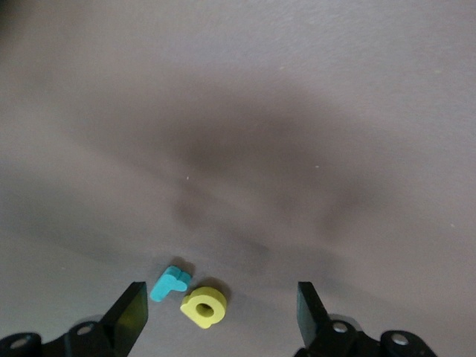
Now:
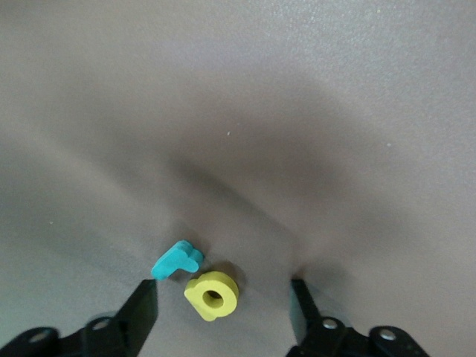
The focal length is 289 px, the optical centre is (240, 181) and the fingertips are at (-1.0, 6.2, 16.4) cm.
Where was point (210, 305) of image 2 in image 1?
[203, 315]
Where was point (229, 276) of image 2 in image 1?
[216, 289]
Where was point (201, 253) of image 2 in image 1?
[188, 275]
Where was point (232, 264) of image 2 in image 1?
[216, 279]
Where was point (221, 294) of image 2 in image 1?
[210, 305]
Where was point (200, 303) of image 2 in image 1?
[194, 315]
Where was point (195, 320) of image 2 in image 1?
[191, 330]
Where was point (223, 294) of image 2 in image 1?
[212, 305]
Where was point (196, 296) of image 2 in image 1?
[190, 309]
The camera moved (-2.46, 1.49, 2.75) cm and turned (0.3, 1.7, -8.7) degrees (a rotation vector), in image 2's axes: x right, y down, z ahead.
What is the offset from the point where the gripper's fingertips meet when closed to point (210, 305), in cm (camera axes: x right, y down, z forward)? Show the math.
Match in image 1: (203, 315)
Lens distortion: small
Corrected for the turn = (203, 315) rotated by (-0.3, -1.7, 8.7) degrees = (174, 310)
Parallax in x = 174 - 210 = -36 px
Pixels from centre = 174 - 240 = -66 px
Depth = (focal length * move right - pixels from centre * move ahead) / parallax = (289 * (-2.46) - (-66) * 2.75) / (-36) = (-710.94 - (-181.5)) / (-36) = -529.44 / (-36) = 14.7 cm
Right of the camera = (x - centre x) * depth / focal length = (210 - 240) * 14.7 / 289 = -1.5 cm
Down from the camera = (y - centre y) * depth / focal length = (305 - 181) * 14.7 / 289 = 6.3 cm
Offset = (right, down, depth) - fingertips = (-1.5, 6.3, 14.7) - (-1.0, 6.2, 16.4) = (-0.5, 0.1, -1.7) cm
If I closed now, would that point be between the fingertips? yes
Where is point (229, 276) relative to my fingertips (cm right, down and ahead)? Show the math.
Match in image 1: (216, 289)
Lens distortion: small
Corrected for the turn = (216, 289) rotated by (-0.3, -1.7, 8.7) degrees = (191, 286)
Parallax in x = 191 - 229 = -38 px
Pixels from centre = 191 - 240 = -49 px
Depth = (focal length * move right - pixels from centre * move ahead) / parallax = (289 * (-2.46) - (-49) * 2.75) / (-38) = (-710.94 - (-134.75)) / (-38) = -576.19 / (-38) = 15.2 cm
Right of the camera = (x - centre x) * depth / focal length = (229 - 240) * 15.2 / 289 = -0.6 cm
Down from the camera = (y - centre y) * depth / focal length = (276 - 181) * 15.2 / 289 = 5.0 cm
Offset = (right, down, depth) - fingertips = (-0.6, 5.0, 15.2) - (-1.0, 6.2, 16.4) = (0.4, -1.2, -1.2) cm
If I closed now, would that point be between the fingertips? maybe
